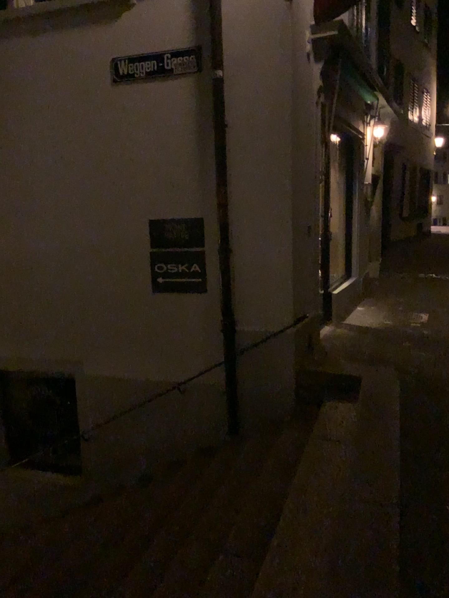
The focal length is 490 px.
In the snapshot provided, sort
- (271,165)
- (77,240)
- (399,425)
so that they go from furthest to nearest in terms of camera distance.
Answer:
(77,240) > (271,165) > (399,425)

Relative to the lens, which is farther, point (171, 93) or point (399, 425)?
point (171, 93)

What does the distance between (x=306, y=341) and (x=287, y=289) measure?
0.62 metres

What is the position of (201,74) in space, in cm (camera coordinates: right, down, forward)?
(-19, -188, 428)

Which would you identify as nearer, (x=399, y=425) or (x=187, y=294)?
(x=399, y=425)

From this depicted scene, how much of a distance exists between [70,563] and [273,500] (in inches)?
71.9

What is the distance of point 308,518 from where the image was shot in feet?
8.51

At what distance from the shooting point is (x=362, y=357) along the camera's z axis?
4.76 meters

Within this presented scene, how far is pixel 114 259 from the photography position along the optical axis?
4863mm

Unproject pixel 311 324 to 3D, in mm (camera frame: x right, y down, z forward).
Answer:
(864, 319, 4887)

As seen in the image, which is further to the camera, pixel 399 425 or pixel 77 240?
pixel 77 240

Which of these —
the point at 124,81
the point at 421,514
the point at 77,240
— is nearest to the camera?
the point at 421,514

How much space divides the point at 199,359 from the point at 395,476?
8.02 ft

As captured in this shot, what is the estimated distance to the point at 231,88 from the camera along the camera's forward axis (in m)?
4.22

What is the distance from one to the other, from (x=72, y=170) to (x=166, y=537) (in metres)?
3.38

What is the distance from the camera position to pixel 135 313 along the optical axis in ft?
16.1

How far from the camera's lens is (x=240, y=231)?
442 centimetres

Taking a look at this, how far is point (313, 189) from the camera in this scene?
4.81 m

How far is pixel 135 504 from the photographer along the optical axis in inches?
171

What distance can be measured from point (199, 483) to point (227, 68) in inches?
137

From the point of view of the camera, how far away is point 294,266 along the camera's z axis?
464 cm

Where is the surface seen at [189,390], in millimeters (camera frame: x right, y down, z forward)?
(-339, 973, 4926)

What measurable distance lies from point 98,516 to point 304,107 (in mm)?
4168
